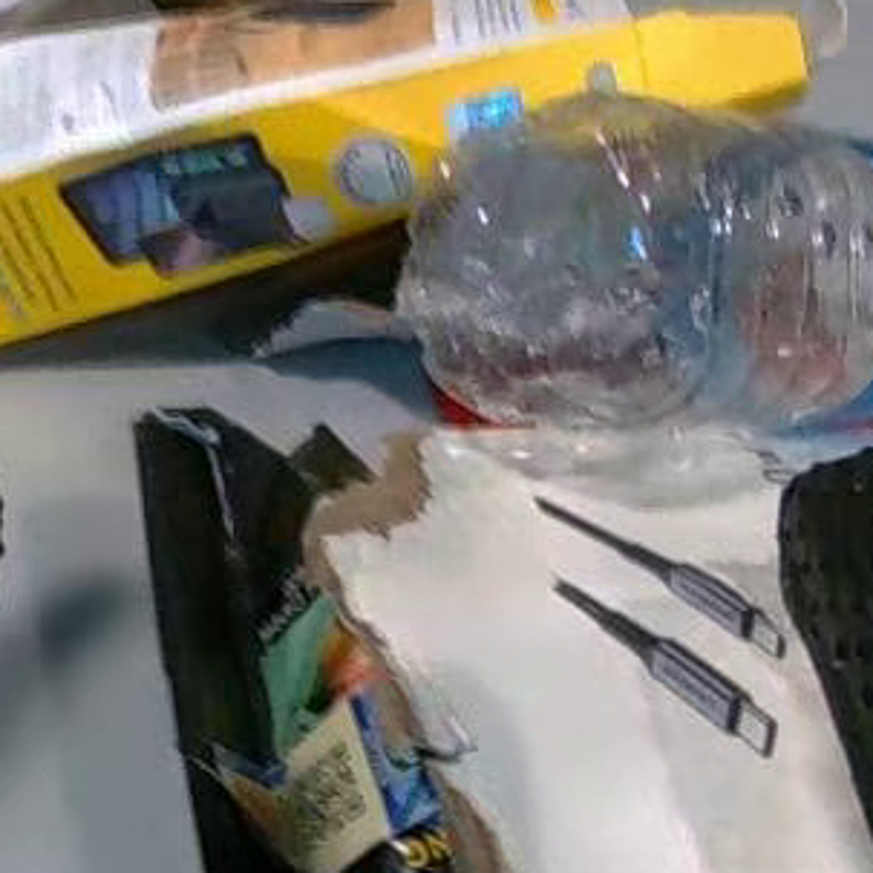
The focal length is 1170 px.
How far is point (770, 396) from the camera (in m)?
0.191
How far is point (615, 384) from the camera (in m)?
0.186
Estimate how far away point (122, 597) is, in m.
0.201
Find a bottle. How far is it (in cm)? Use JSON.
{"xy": [626, 260], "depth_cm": 18.1}
